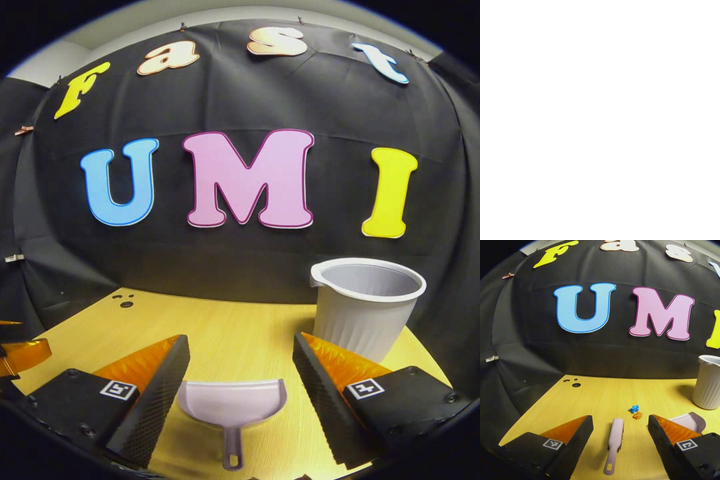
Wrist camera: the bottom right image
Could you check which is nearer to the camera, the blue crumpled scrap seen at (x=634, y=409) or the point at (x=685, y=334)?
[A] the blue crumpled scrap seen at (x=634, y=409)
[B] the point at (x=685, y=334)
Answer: A
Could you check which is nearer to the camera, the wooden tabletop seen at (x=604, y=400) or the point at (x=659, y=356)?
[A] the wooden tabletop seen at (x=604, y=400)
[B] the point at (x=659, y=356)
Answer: A
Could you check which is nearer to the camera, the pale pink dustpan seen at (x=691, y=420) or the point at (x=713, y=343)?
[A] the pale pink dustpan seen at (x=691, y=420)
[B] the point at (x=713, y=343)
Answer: A
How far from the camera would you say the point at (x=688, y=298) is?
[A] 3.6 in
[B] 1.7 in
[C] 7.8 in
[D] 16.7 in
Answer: D
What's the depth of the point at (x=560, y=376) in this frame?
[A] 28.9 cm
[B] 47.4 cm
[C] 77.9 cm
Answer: C
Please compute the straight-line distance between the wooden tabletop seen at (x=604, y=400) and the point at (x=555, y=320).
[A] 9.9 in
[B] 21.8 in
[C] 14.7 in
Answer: B
